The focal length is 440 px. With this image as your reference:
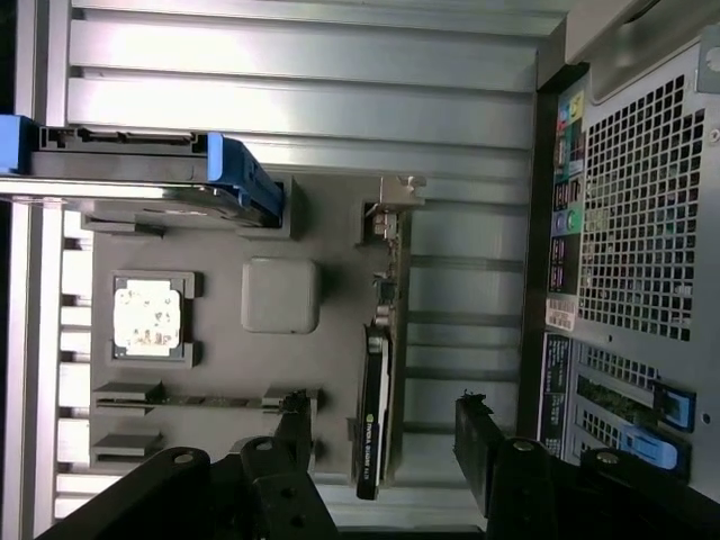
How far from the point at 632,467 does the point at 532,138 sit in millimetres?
250

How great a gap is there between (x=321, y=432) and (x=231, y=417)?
0.063m

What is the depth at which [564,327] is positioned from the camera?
27.3 centimetres

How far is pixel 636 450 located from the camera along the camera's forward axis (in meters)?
0.190

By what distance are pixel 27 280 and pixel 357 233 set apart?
0.239 m

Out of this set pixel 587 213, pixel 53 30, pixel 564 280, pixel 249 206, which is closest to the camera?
pixel 249 206

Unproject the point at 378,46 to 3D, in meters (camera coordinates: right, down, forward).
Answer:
(0.014, -0.160, 0.308)

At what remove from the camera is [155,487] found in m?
0.084

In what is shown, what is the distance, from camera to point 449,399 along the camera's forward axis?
31.7 cm

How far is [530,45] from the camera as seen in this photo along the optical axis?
0.309 meters

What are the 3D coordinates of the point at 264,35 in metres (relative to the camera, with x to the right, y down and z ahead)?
(-0.066, -0.168, 0.307)

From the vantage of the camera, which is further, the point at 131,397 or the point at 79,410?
the point at 79,410

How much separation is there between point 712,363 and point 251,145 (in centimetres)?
28.3

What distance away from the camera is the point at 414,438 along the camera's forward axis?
1.043ft

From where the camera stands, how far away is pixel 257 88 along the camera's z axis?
1.012 feet

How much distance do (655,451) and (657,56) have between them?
0.181 metres

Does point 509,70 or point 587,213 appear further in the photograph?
point 509,70

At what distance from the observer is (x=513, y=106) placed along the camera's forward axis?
31.0cm

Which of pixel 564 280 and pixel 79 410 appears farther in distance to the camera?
pixel 79 410

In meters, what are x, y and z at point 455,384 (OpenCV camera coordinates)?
(0.069, 0.078, 0.317)

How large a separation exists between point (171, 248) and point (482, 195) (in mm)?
219

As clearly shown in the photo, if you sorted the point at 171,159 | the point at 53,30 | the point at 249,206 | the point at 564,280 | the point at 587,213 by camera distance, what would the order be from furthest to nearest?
the point at 53,30
the point at 564,280
the point at 587,213
the point at 249,206
the point at 171,159

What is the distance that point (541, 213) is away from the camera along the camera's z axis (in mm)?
297
